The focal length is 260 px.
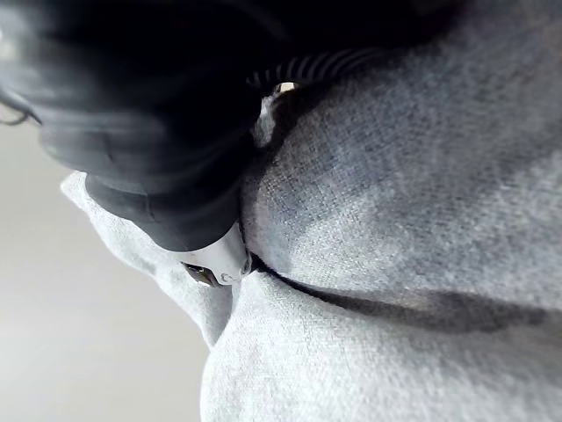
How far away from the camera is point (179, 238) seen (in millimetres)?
78

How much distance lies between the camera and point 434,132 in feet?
0.20

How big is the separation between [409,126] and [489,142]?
0.055 feet

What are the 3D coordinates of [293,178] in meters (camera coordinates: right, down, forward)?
(0.005, -0.012, 0.071)

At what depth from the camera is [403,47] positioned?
59 mm

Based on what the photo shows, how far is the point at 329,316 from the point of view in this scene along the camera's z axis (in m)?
0.08

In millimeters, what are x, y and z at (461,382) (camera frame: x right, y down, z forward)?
(38, 33, 53)

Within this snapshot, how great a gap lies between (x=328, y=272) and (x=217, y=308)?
7.6cm

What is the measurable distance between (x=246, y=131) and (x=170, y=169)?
0.77 inches

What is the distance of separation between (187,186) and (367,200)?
0.05m

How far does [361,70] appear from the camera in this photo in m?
0.06

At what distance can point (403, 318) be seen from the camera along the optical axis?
0.07 metres

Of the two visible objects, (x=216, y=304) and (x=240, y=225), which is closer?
(x=240, y=225)

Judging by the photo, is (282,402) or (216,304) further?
(216,304)

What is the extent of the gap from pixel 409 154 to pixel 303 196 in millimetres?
27

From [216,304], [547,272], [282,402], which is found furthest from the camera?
[216,304]

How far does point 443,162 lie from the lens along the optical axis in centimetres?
6.1

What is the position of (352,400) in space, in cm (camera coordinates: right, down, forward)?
(2.0, 4.5, 6.7)

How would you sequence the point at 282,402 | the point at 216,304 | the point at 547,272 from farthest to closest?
the point at 216,304
the point at 282,402
the point at 547,272

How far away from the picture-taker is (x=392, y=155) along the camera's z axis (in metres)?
0.06

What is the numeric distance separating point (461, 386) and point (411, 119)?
2.28 inches

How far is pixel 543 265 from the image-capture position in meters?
0.06
